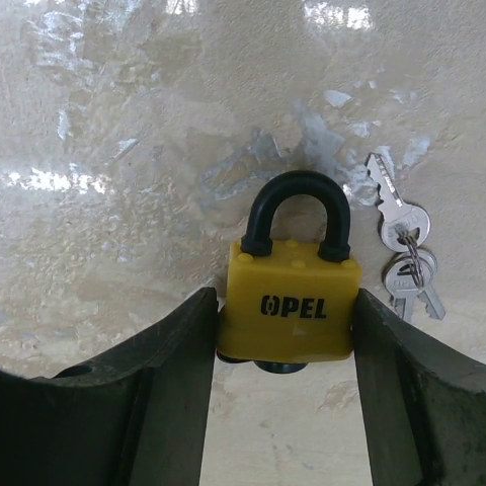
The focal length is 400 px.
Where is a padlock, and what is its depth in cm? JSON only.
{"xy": [292, 294], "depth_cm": 12.7}
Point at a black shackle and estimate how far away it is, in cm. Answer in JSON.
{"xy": [296, 182], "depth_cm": 12.2}
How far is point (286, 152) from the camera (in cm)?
13.2
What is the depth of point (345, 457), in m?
0.215
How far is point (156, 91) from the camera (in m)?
0.119
